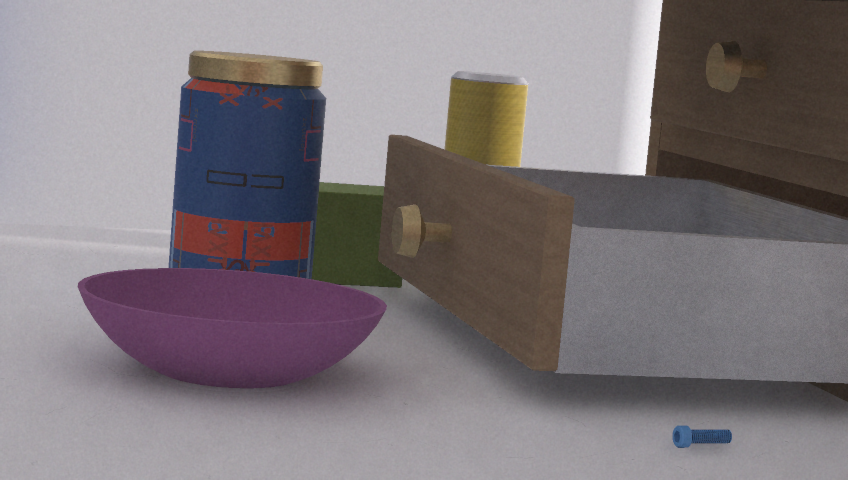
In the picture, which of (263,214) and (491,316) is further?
(263,214)

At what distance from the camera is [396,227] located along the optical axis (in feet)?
2.94

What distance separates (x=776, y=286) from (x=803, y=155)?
5.61 inches

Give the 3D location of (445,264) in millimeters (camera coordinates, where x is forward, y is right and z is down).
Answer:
(906, 11, 13)

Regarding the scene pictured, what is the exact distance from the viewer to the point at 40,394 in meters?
0.71

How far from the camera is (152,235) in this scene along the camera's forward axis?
121.3 cm

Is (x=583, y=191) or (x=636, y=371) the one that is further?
(x=583, y=191)

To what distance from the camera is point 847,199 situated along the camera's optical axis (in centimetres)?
113.6

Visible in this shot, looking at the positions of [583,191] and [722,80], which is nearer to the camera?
[722,80]

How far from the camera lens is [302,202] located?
0.94 metres

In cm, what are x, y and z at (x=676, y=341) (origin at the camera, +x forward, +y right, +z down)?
(77.9, 11.4, 4.6)

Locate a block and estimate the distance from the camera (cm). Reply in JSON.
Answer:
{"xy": [350, 236], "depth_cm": 106.6}

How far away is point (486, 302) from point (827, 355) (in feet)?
0.53

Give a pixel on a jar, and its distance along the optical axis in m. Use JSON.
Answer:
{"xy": [248, 164], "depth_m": 0.925}

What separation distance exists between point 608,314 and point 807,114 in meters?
0.19

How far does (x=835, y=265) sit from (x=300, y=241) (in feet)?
0.98

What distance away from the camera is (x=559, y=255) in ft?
2.48

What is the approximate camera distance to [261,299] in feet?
2.78

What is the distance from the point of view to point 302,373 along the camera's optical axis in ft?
2.48
